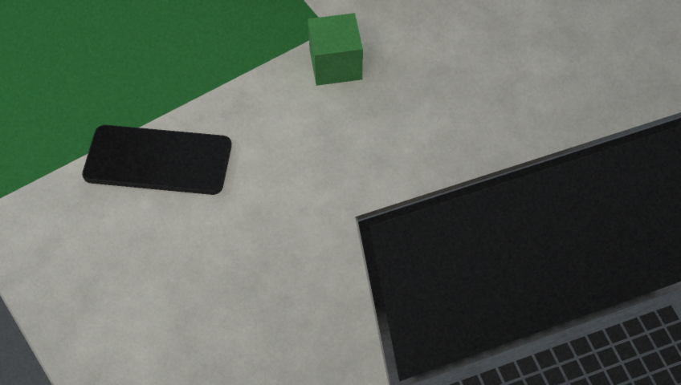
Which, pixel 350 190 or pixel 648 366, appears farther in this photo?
pixel 350 190

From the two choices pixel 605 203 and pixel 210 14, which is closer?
pixel 605 203

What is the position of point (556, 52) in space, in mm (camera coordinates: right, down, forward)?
(256, -166, 1113)

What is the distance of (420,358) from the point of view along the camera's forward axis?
0.88 m

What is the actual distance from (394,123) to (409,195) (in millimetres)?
95

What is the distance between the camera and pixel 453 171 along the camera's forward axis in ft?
3.37

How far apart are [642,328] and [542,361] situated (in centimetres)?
10.7

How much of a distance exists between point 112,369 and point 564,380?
17.10 inches

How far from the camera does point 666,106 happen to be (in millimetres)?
1070

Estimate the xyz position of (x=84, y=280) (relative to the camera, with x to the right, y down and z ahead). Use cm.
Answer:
(-26.2, 9.0, 96.4)

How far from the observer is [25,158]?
104.2 centimetres

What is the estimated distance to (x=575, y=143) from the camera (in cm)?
104.6

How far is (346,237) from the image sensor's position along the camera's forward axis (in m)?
0.99

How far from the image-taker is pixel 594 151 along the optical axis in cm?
82.8

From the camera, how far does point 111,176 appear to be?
1.02 m

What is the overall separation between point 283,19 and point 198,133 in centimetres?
19.5

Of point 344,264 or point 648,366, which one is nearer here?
point 648,366
